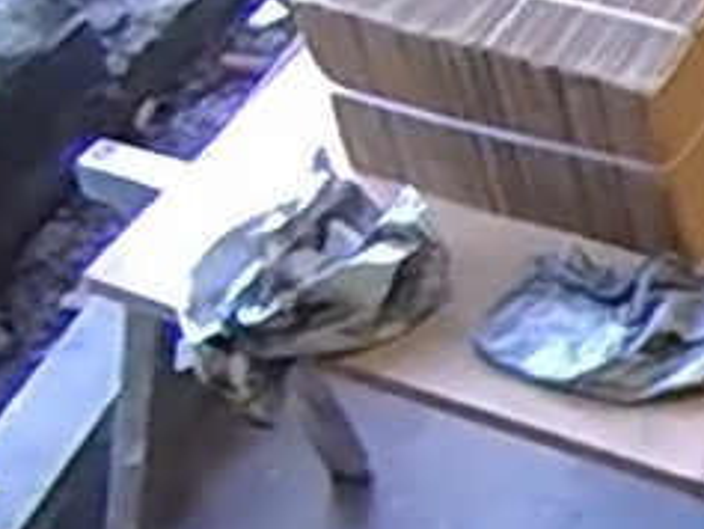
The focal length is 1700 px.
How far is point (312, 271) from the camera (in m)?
1.23
